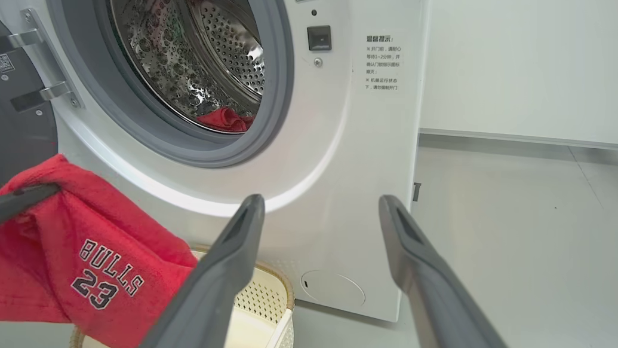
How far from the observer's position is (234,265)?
75mm

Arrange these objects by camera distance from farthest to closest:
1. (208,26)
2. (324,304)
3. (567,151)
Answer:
(567,151), (208,26), (324,304)

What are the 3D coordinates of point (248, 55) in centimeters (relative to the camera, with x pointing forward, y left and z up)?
(64.9, 13.4, 26.0)

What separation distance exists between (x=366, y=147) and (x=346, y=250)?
0.530ft

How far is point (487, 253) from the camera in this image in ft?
1.899

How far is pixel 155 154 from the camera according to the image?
42.4cm

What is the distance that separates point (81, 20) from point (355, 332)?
1.906 feet

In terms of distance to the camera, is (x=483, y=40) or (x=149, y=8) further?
(x=483, y=40)

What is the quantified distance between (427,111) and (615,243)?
1.628ft

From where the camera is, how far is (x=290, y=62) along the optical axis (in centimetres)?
27.9

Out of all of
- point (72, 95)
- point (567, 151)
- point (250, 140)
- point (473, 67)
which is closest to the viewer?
point (250, 140)

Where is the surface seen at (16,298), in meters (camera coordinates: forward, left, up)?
(0.204, 0.213, -0.090)

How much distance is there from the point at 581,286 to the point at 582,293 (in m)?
0.018

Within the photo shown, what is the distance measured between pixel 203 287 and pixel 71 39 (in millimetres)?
428

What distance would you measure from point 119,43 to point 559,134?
0.979m

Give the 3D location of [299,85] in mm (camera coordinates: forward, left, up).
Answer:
(287, 9, 86)

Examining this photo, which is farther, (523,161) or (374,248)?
(523,161)

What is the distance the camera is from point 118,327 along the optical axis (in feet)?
0.797

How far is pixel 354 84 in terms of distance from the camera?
0.251 metres

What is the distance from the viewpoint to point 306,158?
1.098 feet

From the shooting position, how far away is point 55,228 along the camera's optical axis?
0.691 ft

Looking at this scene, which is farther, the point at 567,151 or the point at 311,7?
the point at 567,151

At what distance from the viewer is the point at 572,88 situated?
668 millimetres
